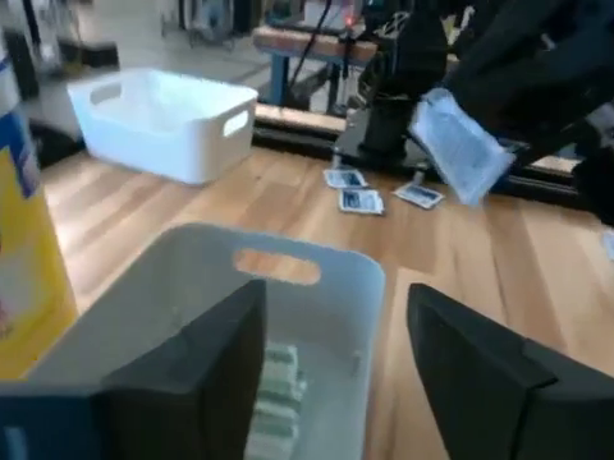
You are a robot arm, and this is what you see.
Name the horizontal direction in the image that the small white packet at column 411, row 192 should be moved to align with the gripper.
left
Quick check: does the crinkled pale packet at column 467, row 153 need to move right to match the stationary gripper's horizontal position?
no
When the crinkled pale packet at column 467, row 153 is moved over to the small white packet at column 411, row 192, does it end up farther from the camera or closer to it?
farther
